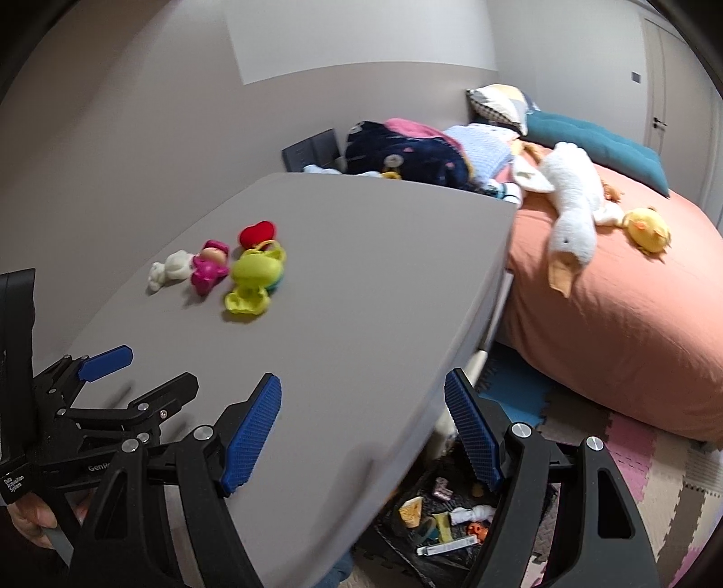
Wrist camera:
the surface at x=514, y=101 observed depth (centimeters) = 120.9
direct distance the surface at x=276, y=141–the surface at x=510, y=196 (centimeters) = 68.8
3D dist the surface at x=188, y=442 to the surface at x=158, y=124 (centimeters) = 51.7
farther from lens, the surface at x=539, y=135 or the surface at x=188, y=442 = surface at x=539, y=135
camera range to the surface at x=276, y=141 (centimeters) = 51.9
